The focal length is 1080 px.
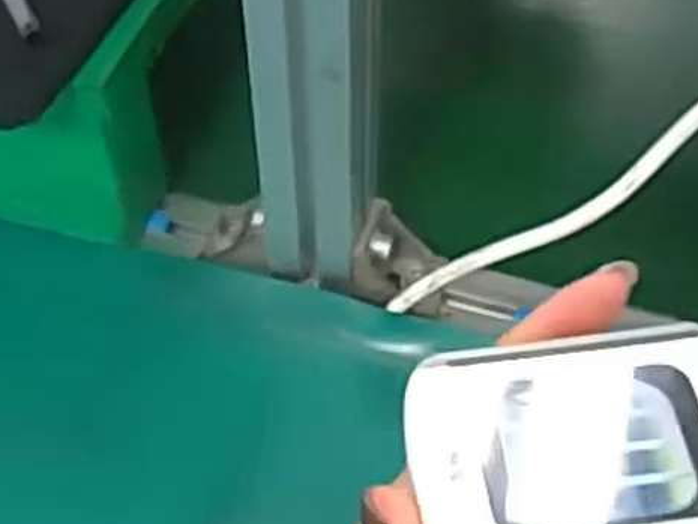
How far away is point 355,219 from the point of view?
468mm

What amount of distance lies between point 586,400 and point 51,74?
282mm

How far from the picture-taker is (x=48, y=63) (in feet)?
1.44

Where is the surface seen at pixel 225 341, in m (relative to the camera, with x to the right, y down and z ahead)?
(-0.098, 0.063, 0.854)

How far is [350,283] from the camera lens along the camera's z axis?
48.0 cm

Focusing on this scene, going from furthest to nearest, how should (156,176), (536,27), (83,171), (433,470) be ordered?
(536,27)
(156,176)
(83,171)
(433,470)

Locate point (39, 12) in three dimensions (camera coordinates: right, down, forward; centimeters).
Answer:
(-13.0, -10.5, 44.6)

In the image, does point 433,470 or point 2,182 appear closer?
point 433,470

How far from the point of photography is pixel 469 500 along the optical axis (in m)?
0.23

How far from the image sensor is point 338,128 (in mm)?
410

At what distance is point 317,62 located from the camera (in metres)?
0.39

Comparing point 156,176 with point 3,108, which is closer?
point 3,108

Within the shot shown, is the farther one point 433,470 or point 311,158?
point 311,158

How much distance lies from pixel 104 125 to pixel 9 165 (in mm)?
59

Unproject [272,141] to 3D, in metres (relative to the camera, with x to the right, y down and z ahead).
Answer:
(-0.031, -0.048, 0.429)

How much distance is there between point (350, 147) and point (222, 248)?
0.11m

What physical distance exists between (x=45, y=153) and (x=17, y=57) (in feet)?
0.16

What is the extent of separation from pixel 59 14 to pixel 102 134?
0.175ft

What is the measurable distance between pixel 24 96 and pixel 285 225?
122 mm

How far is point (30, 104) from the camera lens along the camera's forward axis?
17.25 inches

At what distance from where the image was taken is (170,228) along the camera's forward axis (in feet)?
1.76

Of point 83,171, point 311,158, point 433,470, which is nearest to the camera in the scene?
point 433,470

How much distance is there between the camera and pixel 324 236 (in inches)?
18.34
